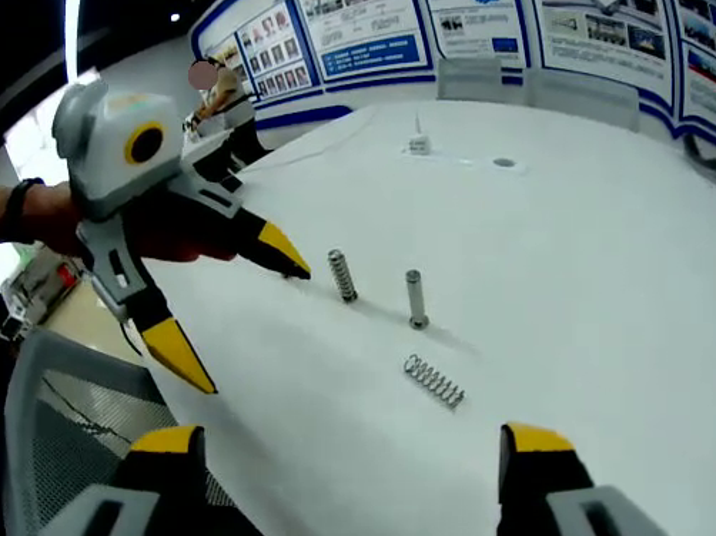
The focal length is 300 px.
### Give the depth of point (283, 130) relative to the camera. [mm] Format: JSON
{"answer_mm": 3378}

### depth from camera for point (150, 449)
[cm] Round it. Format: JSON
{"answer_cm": 7}

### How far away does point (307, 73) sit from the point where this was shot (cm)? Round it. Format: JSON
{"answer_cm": 258}

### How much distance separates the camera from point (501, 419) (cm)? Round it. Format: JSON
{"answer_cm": 17}

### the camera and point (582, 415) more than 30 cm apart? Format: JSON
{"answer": false}

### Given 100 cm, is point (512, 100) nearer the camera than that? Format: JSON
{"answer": false}

